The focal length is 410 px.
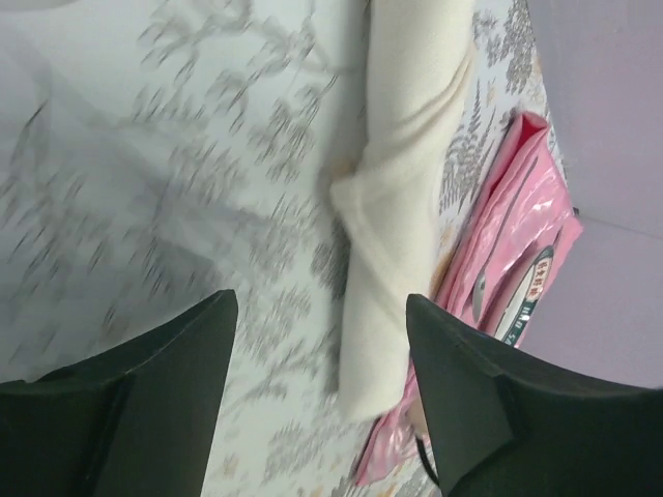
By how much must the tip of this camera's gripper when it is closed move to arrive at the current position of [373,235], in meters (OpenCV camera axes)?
(0.024, -0.026, 0.036)

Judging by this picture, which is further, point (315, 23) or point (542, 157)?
point (542, 157)

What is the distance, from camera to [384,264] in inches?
7.60

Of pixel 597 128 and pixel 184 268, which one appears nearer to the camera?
pixel 184 268

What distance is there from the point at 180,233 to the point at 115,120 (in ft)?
0.132

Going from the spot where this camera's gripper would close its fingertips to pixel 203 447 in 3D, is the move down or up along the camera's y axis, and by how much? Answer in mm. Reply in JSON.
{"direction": "down", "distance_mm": 37}

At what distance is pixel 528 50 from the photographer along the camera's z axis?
28.4 cm

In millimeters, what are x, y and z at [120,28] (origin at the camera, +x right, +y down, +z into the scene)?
(-49, -54, 97)

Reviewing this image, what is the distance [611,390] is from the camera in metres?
0.061

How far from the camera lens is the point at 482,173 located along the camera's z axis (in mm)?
308

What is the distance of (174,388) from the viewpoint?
91 mm

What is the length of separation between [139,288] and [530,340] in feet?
2.580

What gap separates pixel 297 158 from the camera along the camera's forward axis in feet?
0.521

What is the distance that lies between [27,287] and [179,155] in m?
0.054

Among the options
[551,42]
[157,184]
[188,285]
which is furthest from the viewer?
[551,42]

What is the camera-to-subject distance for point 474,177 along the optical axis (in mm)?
300

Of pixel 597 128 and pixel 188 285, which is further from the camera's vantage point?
pixel 597 128

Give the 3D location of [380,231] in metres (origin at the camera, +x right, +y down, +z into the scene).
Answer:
(0.026, -0.009, 0.185)

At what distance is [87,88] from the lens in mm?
97

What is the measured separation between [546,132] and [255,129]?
251 millimetres

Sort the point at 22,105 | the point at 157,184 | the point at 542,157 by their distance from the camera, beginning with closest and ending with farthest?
1. the point at 22,105
2. the point at 157,184
3. the point at 542,157

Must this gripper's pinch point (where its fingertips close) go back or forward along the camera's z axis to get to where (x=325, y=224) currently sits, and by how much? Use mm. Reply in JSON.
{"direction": "forward", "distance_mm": 39}

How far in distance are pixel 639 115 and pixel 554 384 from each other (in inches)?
15.20

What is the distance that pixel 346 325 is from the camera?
22.5cm

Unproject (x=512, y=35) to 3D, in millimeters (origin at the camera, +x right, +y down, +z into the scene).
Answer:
(120, -138, 256)

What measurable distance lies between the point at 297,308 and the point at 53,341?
0.347 ft

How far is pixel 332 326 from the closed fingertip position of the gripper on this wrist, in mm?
85
